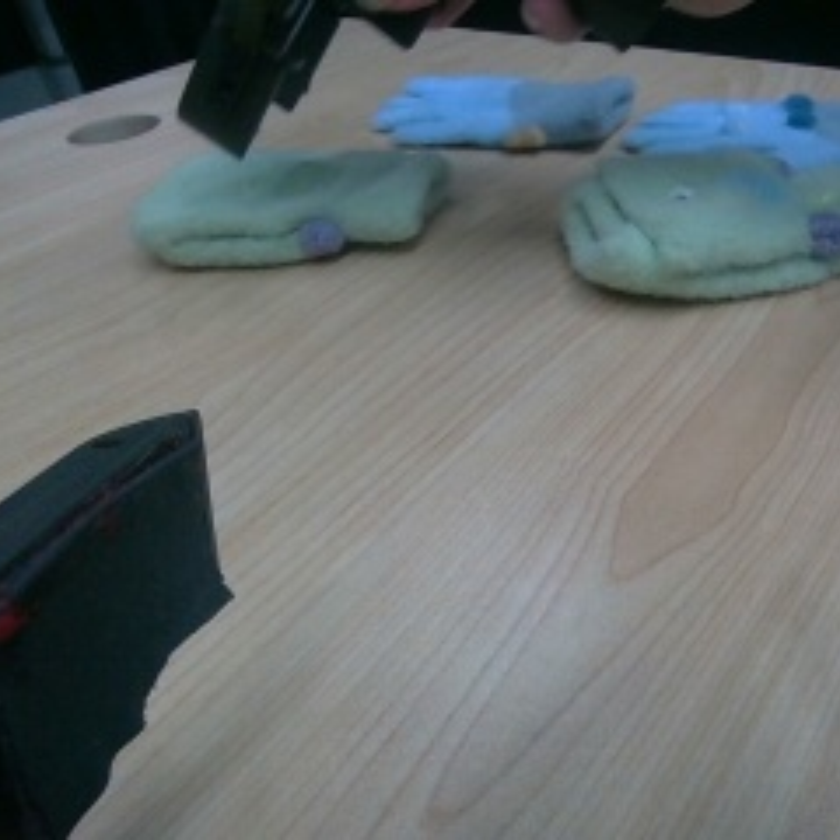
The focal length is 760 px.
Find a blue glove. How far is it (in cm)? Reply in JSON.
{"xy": [495, 113], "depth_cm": 36.3}
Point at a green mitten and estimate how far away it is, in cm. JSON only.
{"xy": [274, 208], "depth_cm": 27.1}
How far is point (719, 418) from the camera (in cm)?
19.8
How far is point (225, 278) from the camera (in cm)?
27.6
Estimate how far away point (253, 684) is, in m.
0.15
